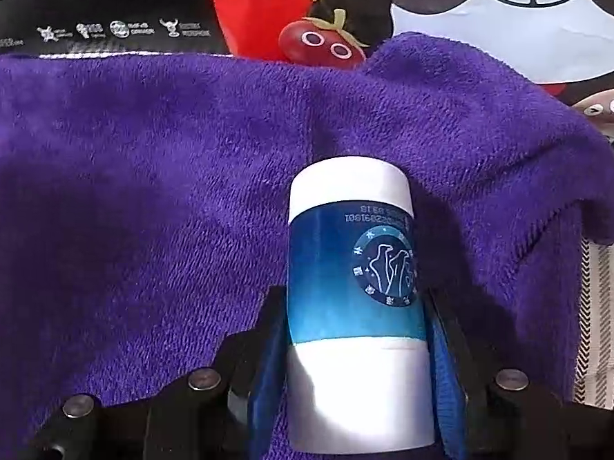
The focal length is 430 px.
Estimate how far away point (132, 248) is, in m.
0.138
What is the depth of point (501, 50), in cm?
12.9
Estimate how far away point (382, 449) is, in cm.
7.7
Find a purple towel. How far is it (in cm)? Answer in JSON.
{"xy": [90, 222], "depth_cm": 14.4}
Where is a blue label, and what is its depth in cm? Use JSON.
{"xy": [350, 262], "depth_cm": 9.7}
